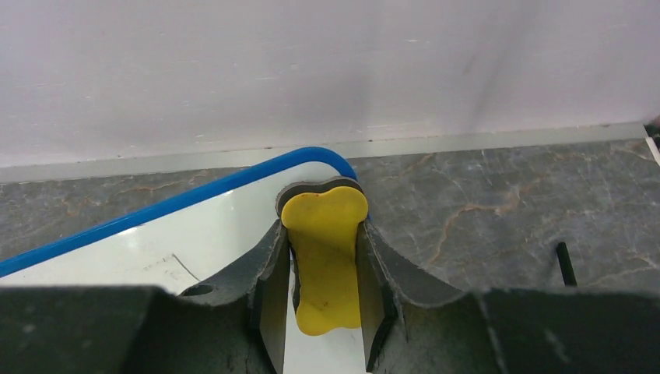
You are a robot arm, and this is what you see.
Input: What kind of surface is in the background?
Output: It's a grey, marbled surface with lighter veins, next to a pale wall.
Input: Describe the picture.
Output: A dark two-fingered gripper holds a yellow, bone-shaped object with a dark layer behind it, above a white board with a blue rim on a grey marbled surface.
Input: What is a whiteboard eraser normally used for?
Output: It's used to wipe marker ink off a whiteboard.
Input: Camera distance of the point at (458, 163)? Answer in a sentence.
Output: Relative to the camera, the point at (458, 163) sits at a depth of 32.0 cm.
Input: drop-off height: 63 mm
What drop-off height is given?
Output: The drop-off height given is 63 mm.
